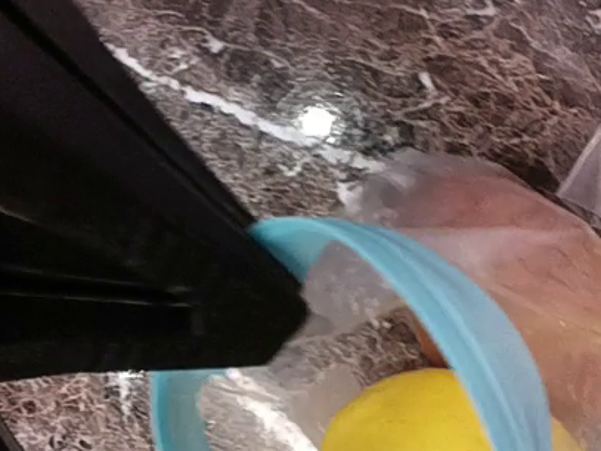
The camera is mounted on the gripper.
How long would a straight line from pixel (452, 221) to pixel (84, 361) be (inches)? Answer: 5.2 in.
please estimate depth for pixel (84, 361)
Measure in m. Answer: 0.067 m.
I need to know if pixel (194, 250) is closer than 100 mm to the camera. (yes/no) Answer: Yes.
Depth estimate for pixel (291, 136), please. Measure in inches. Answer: 7.8 in.
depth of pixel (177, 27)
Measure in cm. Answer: 22.3 cm.
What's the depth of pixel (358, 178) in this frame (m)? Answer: 0.189 m.
